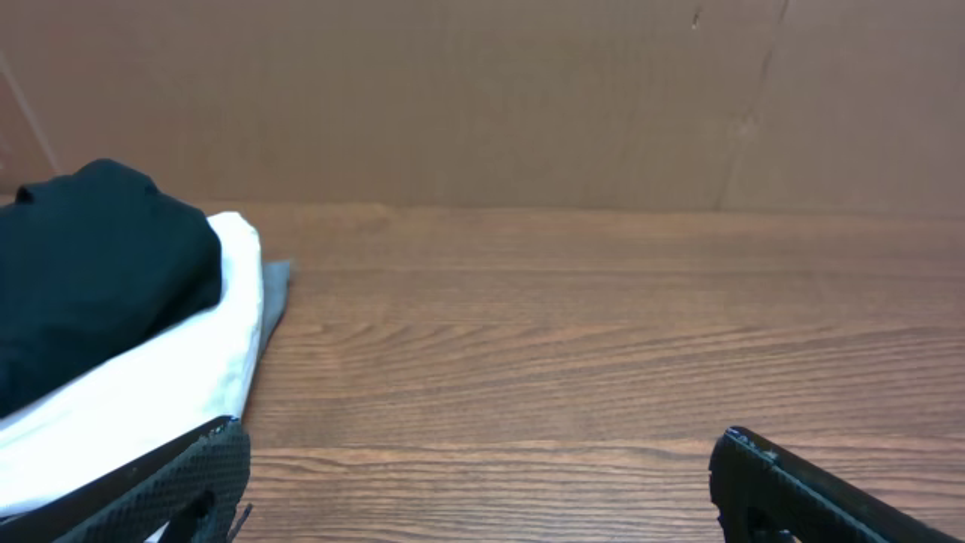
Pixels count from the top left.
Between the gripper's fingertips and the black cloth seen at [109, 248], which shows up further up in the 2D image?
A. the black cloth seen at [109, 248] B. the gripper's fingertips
A.
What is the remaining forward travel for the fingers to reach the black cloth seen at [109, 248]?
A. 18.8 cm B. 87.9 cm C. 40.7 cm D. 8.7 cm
A.
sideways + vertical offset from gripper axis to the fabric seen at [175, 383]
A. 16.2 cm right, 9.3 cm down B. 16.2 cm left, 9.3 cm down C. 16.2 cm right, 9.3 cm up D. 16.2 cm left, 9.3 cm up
B.
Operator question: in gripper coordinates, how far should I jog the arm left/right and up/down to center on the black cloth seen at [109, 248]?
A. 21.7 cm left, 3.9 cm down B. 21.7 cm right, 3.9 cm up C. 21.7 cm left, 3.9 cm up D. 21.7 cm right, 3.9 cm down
A.
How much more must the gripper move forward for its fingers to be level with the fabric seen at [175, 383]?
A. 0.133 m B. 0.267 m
A.
